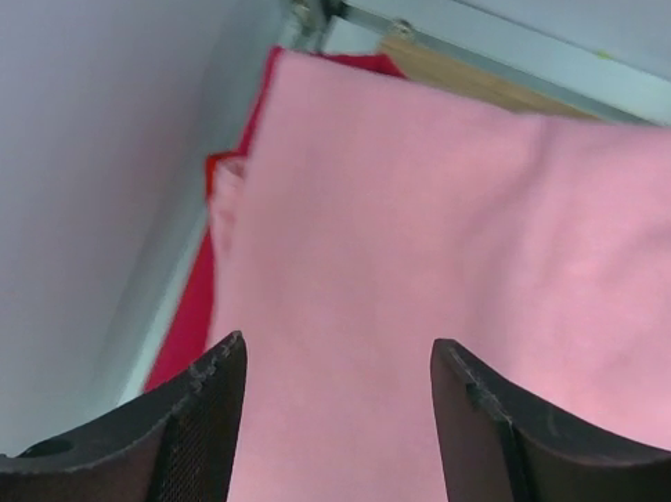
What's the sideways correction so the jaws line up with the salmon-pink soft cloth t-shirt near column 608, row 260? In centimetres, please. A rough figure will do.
right 10 cm
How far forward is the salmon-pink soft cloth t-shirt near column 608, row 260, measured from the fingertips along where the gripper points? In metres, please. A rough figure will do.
around 0.05 m
